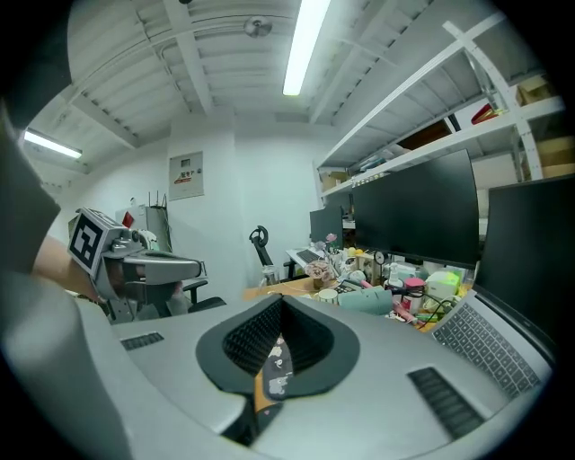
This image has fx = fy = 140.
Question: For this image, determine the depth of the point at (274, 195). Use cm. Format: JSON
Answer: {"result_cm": 175.3}

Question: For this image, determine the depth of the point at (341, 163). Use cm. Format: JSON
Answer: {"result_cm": 171.8}

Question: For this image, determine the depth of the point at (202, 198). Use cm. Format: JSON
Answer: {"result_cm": 144.2}

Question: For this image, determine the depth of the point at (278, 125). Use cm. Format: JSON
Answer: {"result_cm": 176.4}

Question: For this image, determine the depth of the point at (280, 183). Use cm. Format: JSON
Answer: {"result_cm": 177.3}

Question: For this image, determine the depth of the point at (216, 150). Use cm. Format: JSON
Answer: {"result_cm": 145.4}

